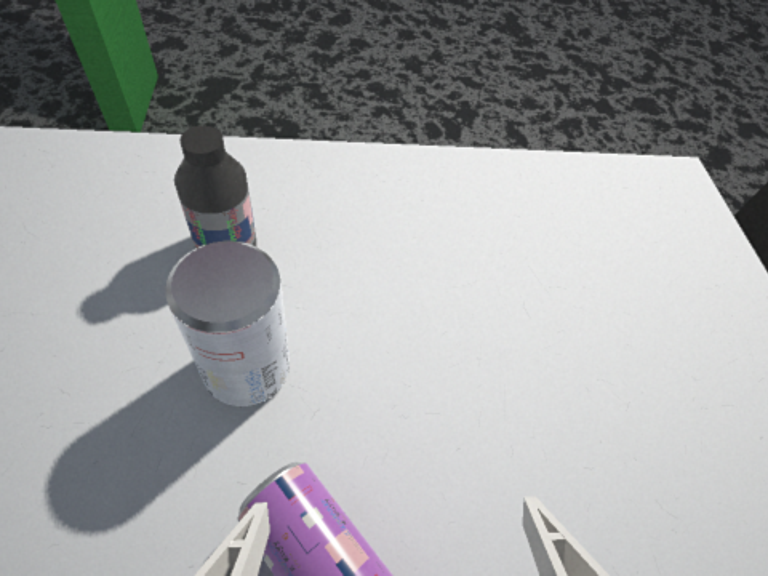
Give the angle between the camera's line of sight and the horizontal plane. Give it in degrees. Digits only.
55
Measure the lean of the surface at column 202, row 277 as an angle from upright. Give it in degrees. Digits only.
90
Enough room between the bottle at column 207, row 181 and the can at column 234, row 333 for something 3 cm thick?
yep
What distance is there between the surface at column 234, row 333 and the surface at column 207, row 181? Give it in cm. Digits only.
14
